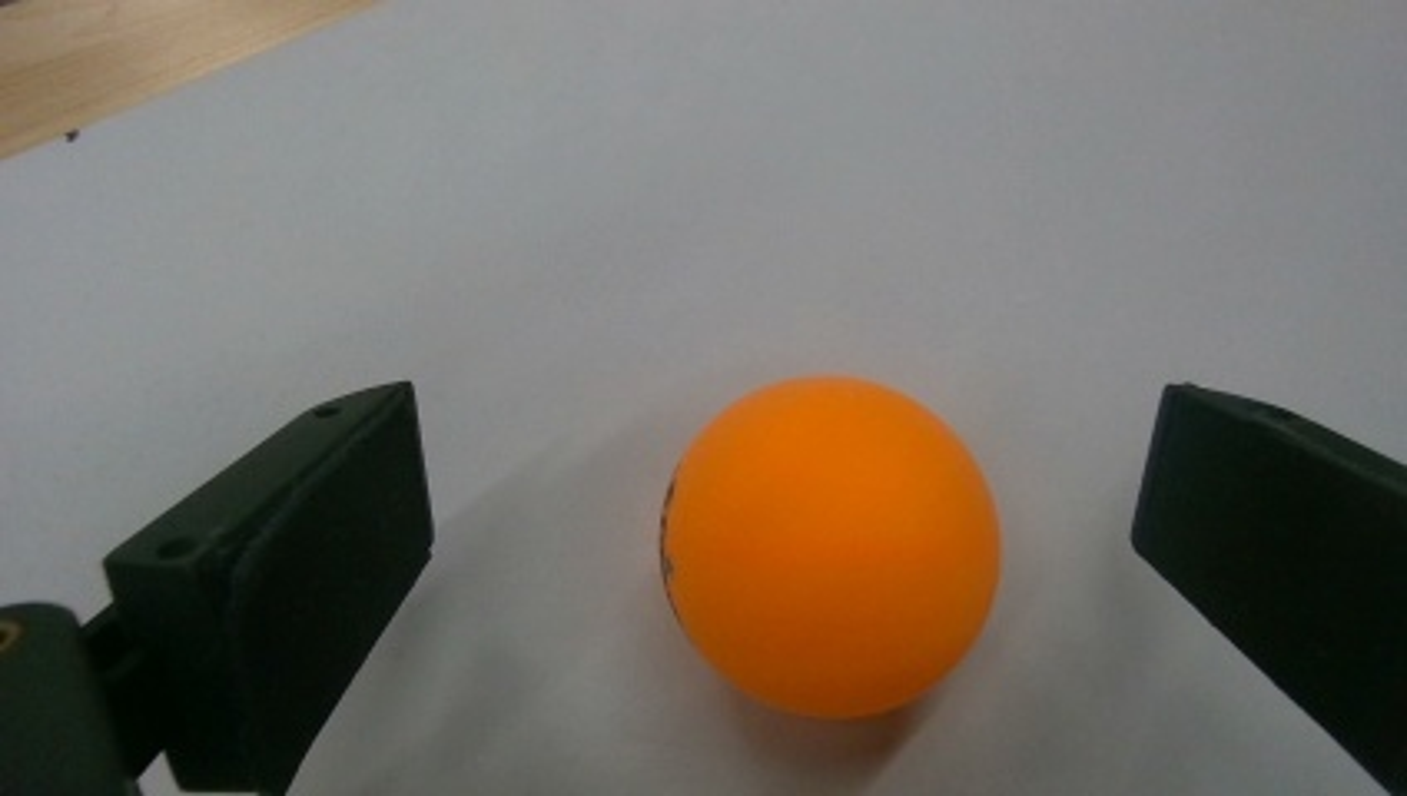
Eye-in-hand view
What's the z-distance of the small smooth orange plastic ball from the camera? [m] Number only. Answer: 0.07
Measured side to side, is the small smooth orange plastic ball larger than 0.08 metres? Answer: no
